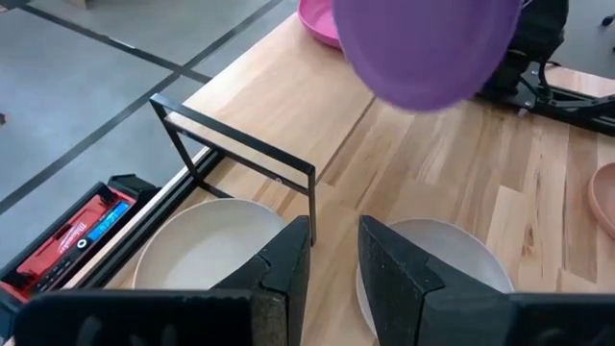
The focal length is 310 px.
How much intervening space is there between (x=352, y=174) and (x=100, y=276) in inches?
14.53

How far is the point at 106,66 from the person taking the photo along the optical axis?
7.092ft

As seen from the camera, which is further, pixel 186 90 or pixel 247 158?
pixel 186 90

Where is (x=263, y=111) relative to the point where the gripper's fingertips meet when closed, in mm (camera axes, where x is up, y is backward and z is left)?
(94, -258, 64)

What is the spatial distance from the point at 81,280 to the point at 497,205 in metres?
0.574

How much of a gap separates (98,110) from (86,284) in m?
1.900

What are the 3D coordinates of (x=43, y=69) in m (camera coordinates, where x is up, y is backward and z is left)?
(0.736, -2.139, 1.846)

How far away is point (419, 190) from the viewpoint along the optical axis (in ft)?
1.570

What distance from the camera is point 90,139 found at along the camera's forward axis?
1.739 meters

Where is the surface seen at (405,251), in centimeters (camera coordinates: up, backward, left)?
(-1.9, -7.7, -2.4)

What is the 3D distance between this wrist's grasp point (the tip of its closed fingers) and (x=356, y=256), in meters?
0.322

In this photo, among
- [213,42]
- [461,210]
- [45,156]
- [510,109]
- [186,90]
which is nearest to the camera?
[461,210]

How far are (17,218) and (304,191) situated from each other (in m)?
1.777

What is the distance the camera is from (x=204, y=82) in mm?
2041

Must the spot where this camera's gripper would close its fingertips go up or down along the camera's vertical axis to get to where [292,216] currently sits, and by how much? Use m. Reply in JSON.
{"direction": "down", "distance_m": 0.040}

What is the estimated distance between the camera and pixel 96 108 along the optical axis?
6.222ft

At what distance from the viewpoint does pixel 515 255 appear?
1.364 feet

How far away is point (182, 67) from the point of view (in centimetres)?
215.0

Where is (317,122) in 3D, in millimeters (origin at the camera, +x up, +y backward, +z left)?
(61, -357, -9)

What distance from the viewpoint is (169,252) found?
0.405 meters

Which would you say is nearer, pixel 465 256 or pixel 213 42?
pixel 465 256

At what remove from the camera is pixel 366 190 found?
0.479 metres

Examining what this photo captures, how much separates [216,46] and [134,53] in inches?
23.59

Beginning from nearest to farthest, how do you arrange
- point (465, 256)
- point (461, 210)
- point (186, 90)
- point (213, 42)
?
point (465, 256) < point (461, 210) < point (186, 90) < point (213, 42)

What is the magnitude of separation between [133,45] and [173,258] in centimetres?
248.6

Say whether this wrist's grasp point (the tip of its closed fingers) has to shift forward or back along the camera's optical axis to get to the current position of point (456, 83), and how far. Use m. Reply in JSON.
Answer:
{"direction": "forward", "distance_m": 0.162}

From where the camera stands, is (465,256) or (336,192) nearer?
(465,256)
